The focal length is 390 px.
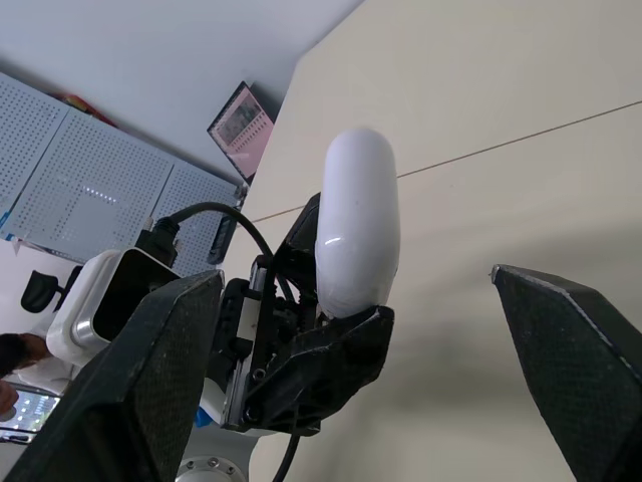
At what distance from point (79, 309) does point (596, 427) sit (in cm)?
16.6

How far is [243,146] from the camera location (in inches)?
45.38

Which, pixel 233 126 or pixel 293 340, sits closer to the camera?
pixel 293 340

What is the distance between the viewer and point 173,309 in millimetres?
73

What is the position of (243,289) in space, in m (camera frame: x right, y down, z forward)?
(-0.037, 0.021, 0.185)

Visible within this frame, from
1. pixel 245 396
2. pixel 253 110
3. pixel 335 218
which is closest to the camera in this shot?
pixel 335 218

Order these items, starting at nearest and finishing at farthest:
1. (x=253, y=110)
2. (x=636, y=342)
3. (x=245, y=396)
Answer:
(x=636, y=342) → (x=245, y=396) → (x=253, y=110)

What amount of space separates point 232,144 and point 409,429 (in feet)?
3.526

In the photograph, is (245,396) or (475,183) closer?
(245,396)

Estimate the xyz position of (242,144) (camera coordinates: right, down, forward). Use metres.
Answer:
(-0.230, -0.297, 1.148)

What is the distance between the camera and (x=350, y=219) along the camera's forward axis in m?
0.099

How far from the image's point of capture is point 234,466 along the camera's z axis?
9.41 inches

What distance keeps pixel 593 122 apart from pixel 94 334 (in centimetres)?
28.0

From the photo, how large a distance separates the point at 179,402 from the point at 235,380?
9.8cm

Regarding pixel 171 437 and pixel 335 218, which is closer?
pixel 171 437

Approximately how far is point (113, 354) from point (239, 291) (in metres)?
0.120

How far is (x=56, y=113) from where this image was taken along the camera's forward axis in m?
1.274

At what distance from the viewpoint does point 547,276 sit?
8.7 cm

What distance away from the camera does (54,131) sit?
4.177 ft

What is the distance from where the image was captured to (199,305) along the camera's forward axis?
8.7 centimetres

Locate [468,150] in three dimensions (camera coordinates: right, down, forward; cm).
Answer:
(11.8, -7.5, 30.7)

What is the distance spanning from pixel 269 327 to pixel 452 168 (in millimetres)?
214

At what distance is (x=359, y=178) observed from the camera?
104mm
